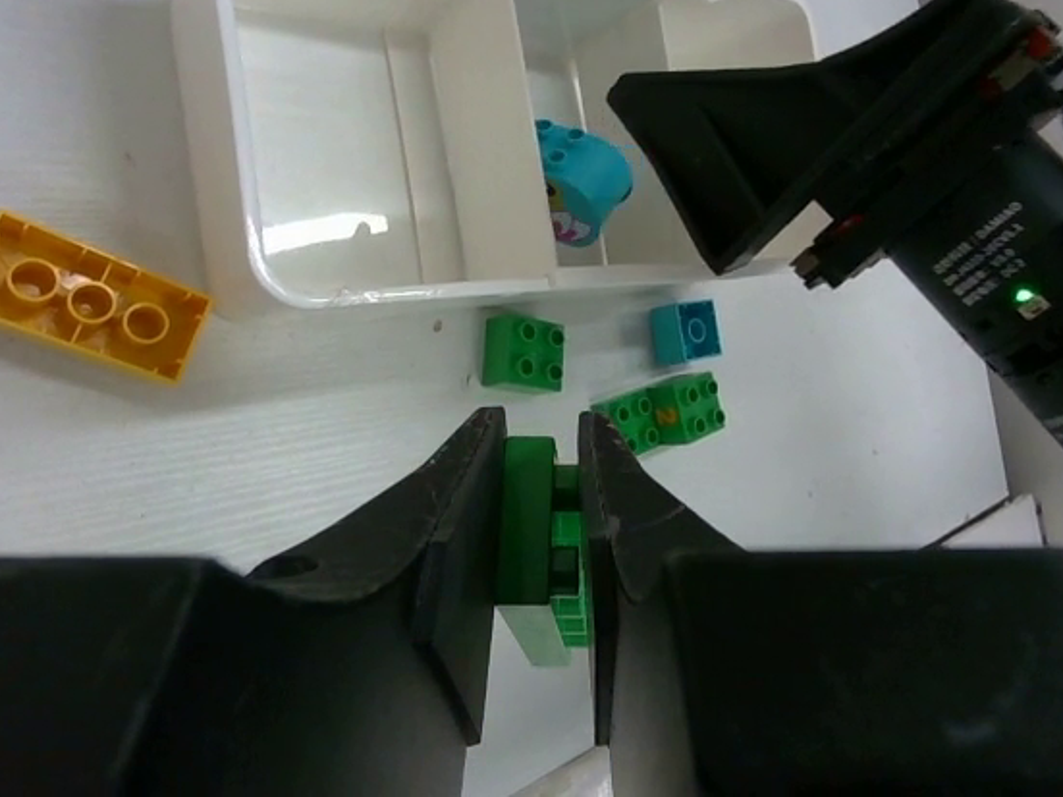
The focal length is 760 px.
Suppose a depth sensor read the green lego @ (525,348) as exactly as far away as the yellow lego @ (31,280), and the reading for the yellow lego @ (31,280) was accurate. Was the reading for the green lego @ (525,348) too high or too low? too low
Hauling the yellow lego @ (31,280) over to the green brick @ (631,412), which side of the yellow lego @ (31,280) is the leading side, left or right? right
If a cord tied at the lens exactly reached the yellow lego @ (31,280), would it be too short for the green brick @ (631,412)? yes
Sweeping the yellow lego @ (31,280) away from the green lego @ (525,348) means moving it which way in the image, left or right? left
